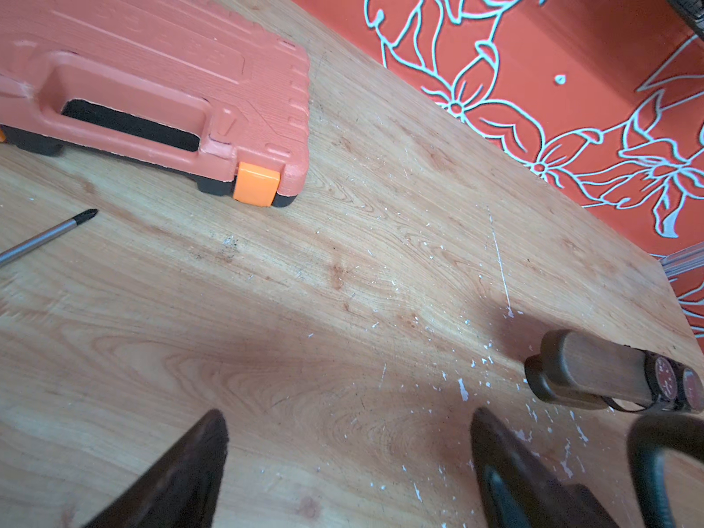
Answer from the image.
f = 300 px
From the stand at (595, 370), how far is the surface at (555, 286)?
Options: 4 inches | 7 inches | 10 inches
7 inches
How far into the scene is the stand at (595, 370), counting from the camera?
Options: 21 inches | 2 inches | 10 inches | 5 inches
10 inches
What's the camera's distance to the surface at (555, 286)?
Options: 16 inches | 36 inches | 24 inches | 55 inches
16 inches
